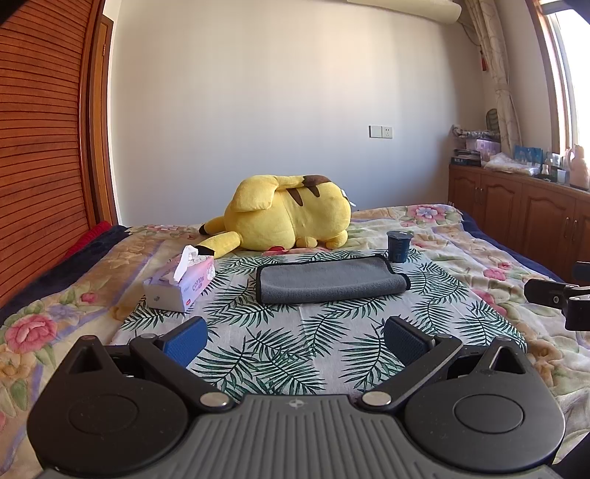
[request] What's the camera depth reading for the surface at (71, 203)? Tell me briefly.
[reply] 64.9 centimetres.
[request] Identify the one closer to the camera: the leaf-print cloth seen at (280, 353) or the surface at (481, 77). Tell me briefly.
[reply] Closer: the leaf-print cloth seen at (280, 353)
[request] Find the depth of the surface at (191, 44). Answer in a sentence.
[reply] The surface at (191, 44) sits about 133.2 centimetres away.
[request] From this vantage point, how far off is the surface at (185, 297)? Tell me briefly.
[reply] 45.1 centimetres, roughly.
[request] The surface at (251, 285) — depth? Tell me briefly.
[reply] Depth: 55.1 centimetres.
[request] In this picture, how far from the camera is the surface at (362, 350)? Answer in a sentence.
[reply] The depth is 35.4 centimetres.
